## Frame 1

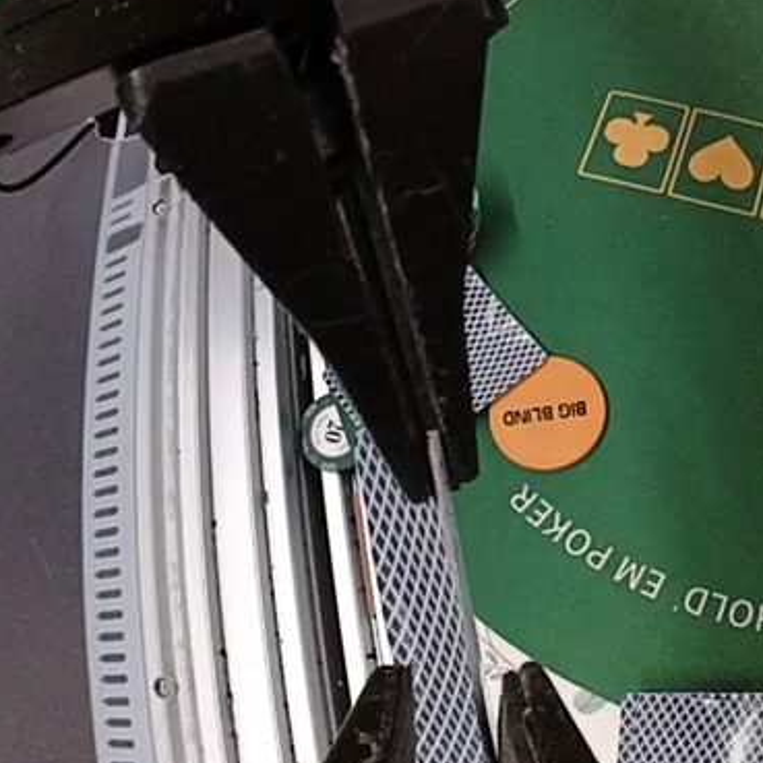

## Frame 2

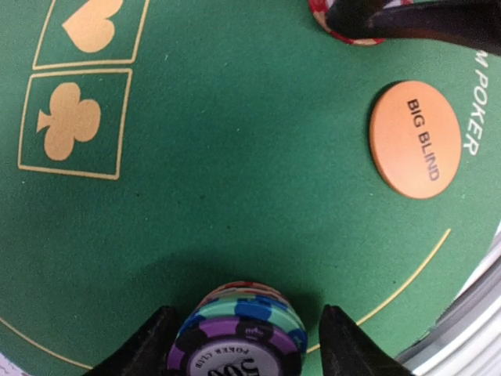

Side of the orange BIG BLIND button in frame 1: right.
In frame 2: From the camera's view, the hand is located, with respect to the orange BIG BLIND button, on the left.
